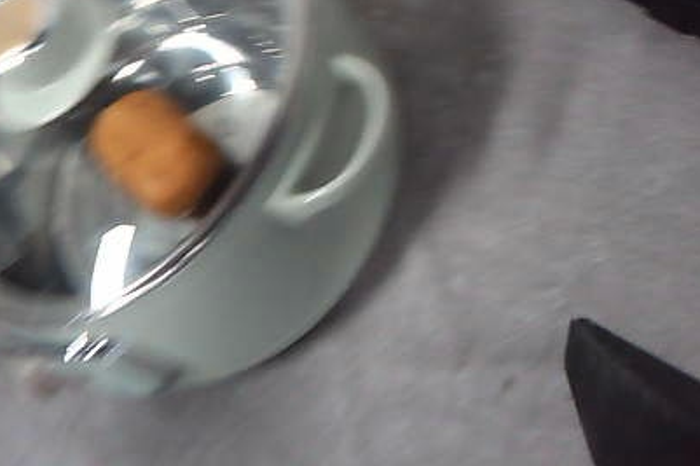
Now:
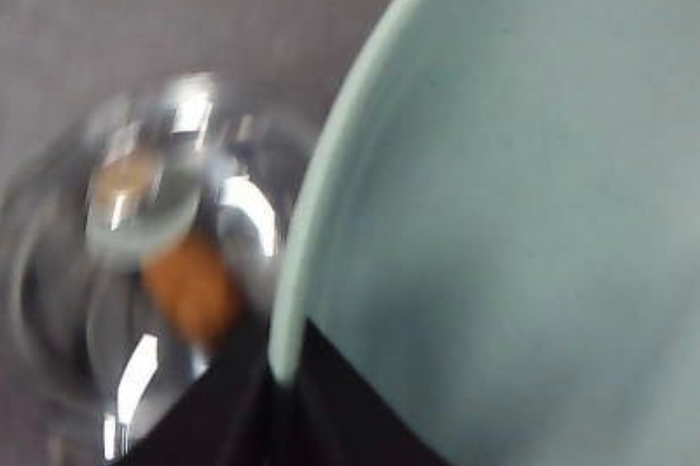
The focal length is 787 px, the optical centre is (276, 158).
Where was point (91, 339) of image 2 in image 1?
[67, 239]
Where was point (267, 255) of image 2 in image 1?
[246, 100]
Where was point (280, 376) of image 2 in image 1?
moved
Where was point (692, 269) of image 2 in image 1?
out of view
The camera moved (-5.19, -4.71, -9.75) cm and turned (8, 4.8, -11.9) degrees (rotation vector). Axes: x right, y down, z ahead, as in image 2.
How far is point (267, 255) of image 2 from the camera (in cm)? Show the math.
In image 1: (246, 100)
Lens distortion: small
With the camera's turn undone = (246, 100) rotated by (-8, -4.8, 11.9) degrees = (181, 197)
Shift in x = 181 - 267 = -86 px
Pixels from centre = 181 - 276 = -95 px
Depth = (focal length * move right - pixels from centre * move ahead) / shift = (787 * (-5.19) - (-95) * (-9.75)) / (-86) = (-4084.53 - 926.25) / (-86) = -5010.78 / (-86) = 58.3 cm
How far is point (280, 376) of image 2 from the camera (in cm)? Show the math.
In image 1: it moved, so can't triangulate
Depth: about 10.2 cm
